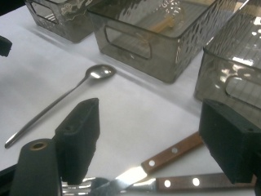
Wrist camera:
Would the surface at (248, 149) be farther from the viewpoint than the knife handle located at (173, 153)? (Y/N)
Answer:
N
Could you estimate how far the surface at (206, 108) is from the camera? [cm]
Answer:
~9.2 centimetres
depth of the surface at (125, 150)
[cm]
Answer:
~20.0 centimetres
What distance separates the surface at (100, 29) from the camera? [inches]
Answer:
~10.6 inches
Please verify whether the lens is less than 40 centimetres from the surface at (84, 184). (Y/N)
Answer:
Y
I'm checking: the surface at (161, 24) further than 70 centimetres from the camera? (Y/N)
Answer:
N
